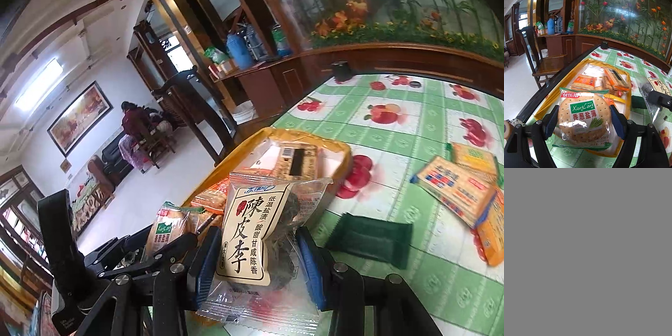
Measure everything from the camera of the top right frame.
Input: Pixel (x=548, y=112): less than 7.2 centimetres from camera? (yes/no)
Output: No.
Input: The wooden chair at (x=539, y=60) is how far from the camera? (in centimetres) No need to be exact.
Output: 83 centimetres.
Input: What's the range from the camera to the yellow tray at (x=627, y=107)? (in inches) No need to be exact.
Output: 7 inches.
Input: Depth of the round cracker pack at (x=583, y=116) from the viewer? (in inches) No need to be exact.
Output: 4 inches.
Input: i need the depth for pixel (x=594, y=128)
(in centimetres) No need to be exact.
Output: 9 centimetres.
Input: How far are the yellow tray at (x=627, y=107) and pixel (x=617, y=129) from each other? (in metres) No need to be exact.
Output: 0.13 metres.
